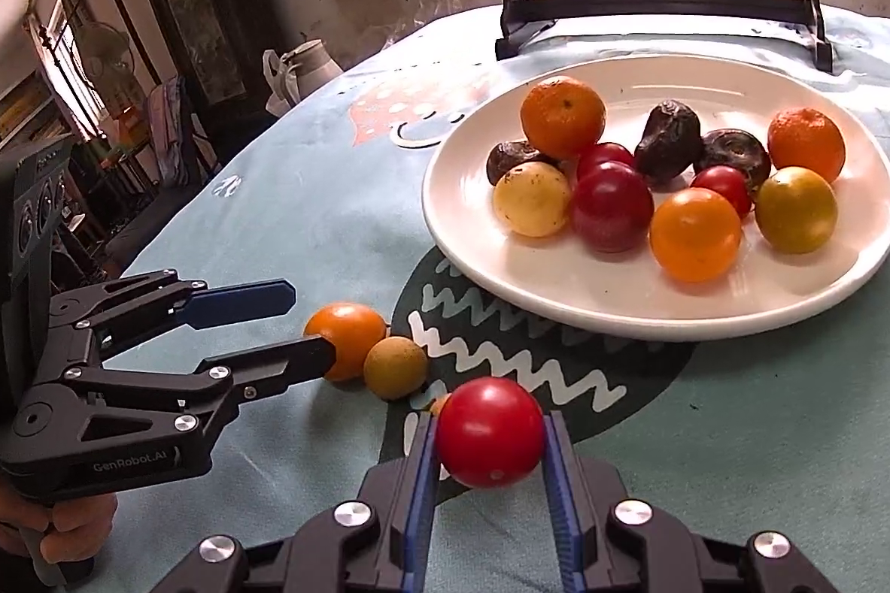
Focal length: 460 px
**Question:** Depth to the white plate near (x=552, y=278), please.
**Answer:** Maybe 206 mm.

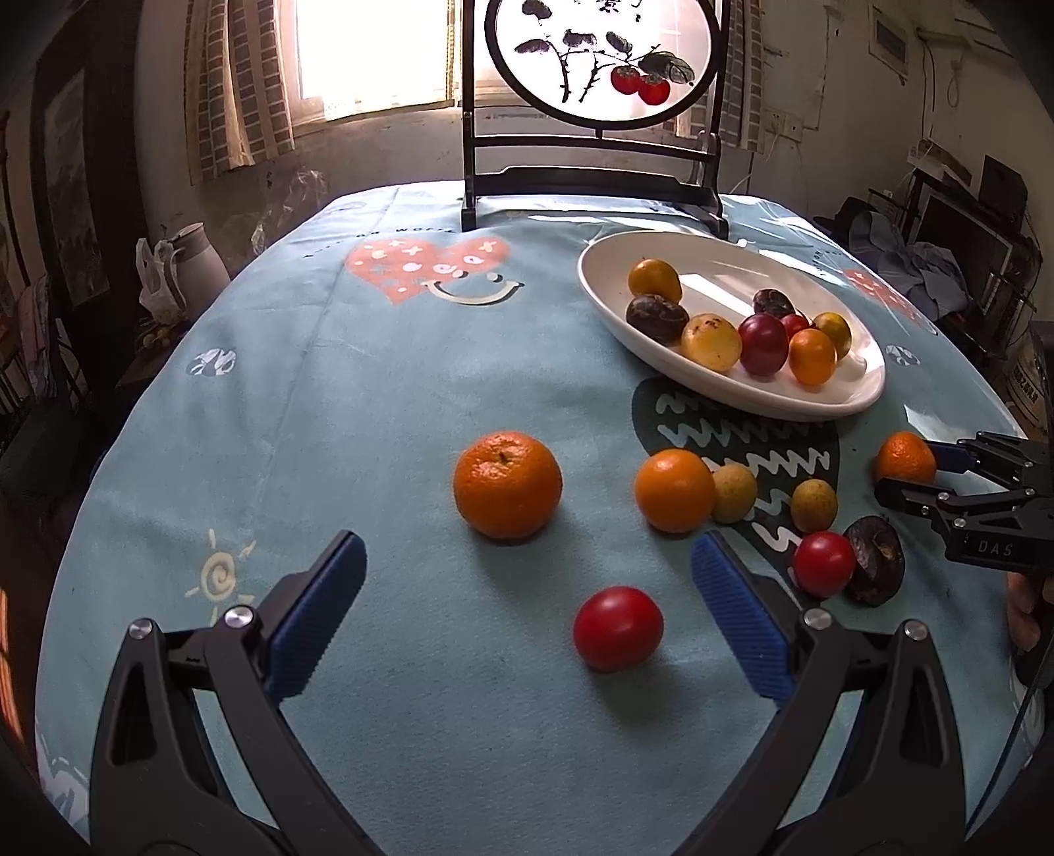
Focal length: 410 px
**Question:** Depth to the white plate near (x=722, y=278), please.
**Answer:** Maybe 347 mm.

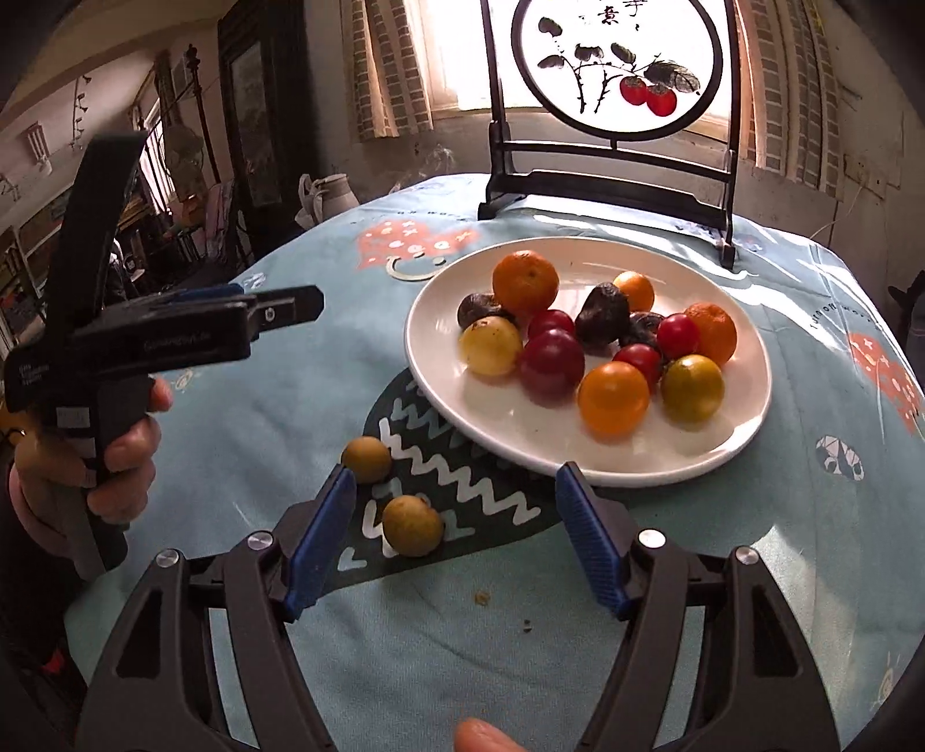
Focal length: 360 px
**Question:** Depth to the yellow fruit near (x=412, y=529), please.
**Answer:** Maybe 142 mm.

